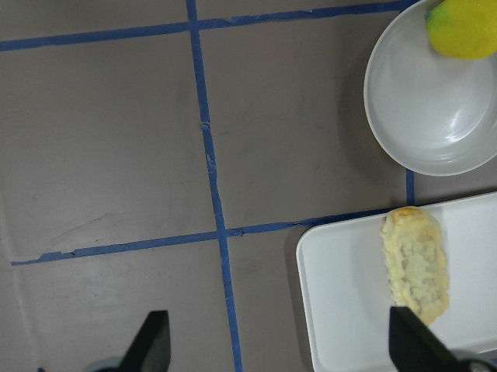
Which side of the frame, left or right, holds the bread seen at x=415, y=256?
right
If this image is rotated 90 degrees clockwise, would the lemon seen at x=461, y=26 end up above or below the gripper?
below
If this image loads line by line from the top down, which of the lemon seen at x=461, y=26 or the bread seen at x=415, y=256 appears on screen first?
the lemon
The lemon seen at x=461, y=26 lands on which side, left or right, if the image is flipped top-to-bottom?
right
